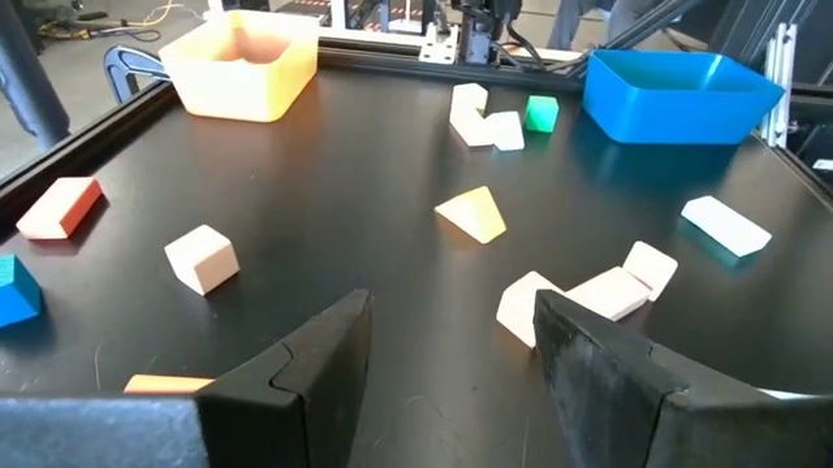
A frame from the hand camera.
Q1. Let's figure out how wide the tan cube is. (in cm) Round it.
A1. The tan cube is approximately 4 centimetres in width.

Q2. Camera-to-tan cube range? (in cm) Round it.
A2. The tan cube is at a depth of 27 centimetres.

